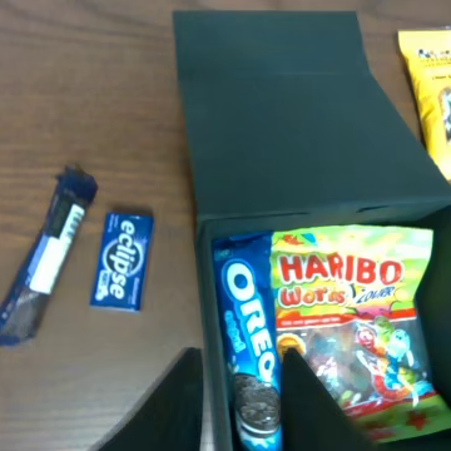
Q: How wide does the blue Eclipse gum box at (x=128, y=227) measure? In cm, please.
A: roughly 3.6 cm
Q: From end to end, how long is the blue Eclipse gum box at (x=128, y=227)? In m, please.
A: It's 0.075 m long.
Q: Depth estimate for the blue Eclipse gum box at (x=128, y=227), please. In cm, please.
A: I'd estimate 33.0 cm.
